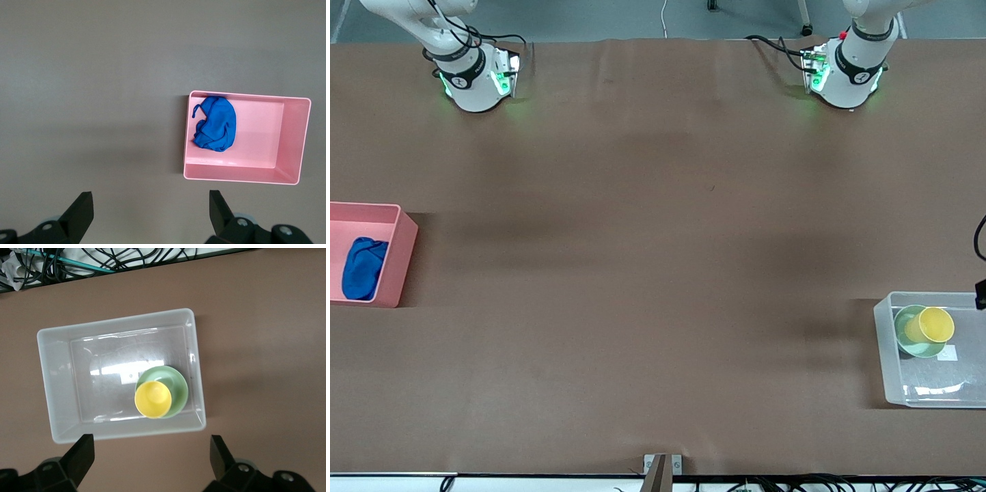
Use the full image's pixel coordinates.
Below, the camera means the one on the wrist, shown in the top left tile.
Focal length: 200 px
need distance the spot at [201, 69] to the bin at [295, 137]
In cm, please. 33.7 cm
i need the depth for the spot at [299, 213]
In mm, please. 668 mm
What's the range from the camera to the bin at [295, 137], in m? 0.560 m
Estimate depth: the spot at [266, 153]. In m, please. 0.636 m
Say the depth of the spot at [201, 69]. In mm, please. 604 mm
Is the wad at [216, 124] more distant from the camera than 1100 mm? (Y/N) N
